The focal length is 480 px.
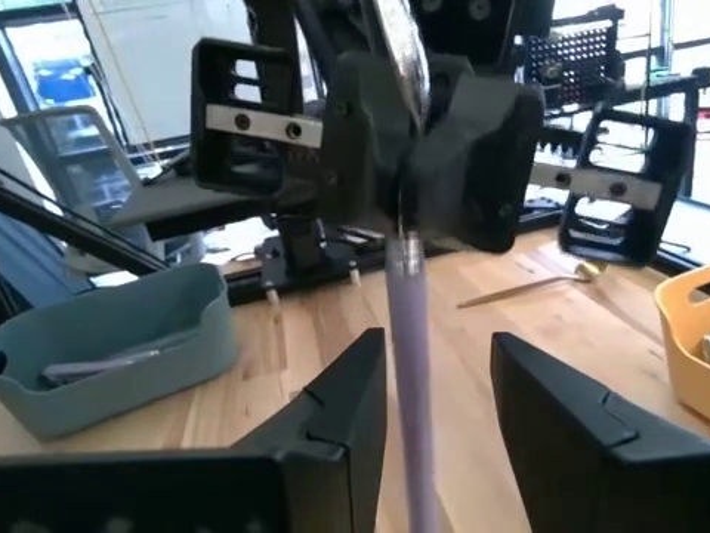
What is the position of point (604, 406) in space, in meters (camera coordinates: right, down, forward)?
(0.036, 0.020, 0.066)

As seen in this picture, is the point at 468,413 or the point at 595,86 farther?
the point at 595,86

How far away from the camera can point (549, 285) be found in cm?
51.5

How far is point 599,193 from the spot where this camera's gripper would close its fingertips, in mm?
102

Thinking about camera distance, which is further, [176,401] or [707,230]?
[707,230]

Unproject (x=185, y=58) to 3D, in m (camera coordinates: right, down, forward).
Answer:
(-0.911, -1.129, 2.699)

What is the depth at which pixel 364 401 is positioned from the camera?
0.231ft

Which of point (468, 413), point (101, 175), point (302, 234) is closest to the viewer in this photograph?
point (468, 413)

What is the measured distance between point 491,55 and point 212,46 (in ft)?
0.357

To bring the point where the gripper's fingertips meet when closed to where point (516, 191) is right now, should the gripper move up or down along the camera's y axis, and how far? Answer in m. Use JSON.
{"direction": "up", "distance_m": 0.043}

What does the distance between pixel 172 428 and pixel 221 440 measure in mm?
56

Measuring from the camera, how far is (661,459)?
47 millimetres

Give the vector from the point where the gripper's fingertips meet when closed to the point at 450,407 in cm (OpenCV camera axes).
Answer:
(5.3, 9.1, 26.1)

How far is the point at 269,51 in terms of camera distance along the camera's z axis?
0.625 feet

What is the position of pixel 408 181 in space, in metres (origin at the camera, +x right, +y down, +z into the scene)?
(0.013, -0.019, 0.109)

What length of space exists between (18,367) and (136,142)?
2.606m

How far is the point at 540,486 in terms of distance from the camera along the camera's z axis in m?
0.075

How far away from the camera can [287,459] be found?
1.43 inches

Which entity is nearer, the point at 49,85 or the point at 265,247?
the point at 265,247

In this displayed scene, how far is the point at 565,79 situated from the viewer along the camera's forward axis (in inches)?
84.18

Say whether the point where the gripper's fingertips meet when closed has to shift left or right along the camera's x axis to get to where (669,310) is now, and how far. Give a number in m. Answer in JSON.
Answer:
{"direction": "right", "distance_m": 0.203}

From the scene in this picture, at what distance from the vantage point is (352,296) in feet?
1.927

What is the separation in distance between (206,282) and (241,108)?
15.45 inches

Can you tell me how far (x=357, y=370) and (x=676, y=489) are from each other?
4.9 centimetres

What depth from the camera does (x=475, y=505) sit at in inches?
11.19

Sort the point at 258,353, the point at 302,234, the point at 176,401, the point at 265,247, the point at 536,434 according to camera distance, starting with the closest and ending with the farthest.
the point at 536,434 < the point at 176,401 < the point at 258,353 < the point at 302,234 < the point at 265,247

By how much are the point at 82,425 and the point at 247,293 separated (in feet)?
0.797
